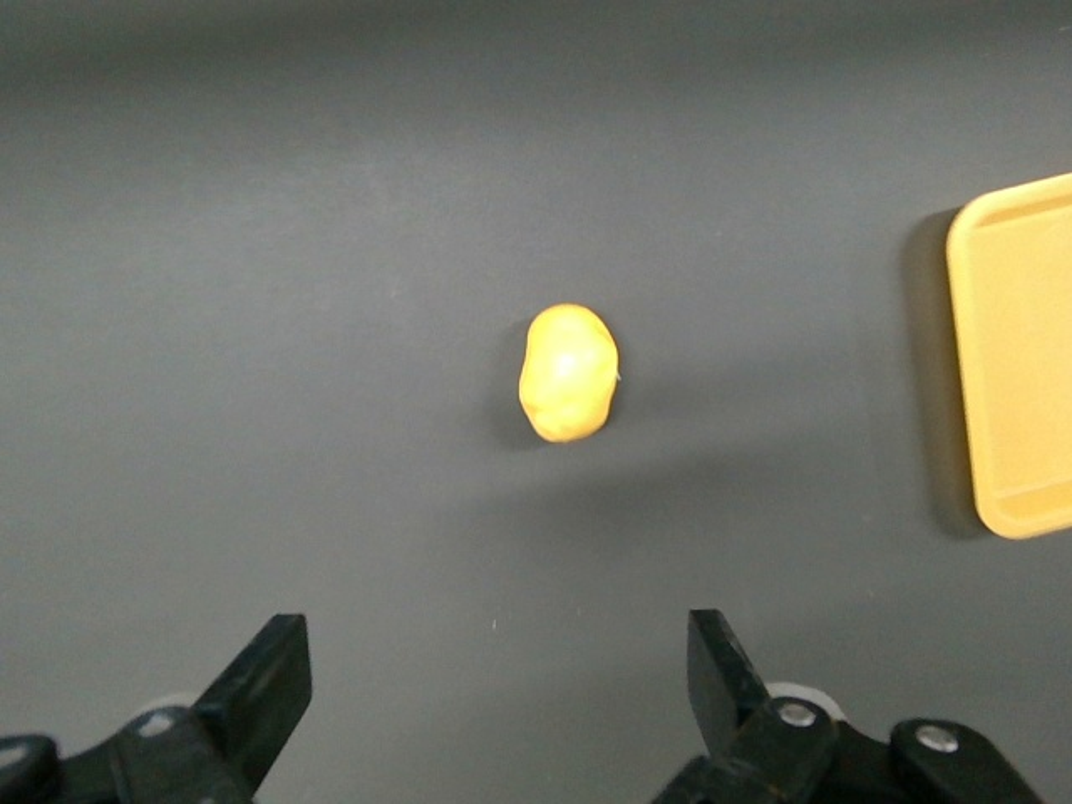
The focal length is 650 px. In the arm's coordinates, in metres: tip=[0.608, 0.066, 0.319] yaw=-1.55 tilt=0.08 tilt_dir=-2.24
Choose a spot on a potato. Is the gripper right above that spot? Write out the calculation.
Potato: at (570, 371)
Where the gripper would land: (500, 435)
Error right in the picture ≈ 0.047 m
Error up in the picture ≈ 0.050 m
Picture right, in the arm's axes = (cos(yaw), sin(yaw)) = (cos(-1.55), sin(-1.55)) = (0.021, -1.000)
Picture up, in the arm's axes = (-sin(yaw), cos(yaw)) = (1.000, 0.021)
Move = error right × picture right + error up × picture up = 0.047 × (0.021, -1.000) + 0.050 × (1.000, 0.021) = (0.051, -0.046) m
Goal = tip + move = (0.608, 0.066) + (0.051, -0.046) = (0.659, 0.020) m
Length of the move = √(0.051² + (-0.046)²) = 0.069 m
Lined up (within 0.02 m)? 0.069 ≥ 0.02, so no
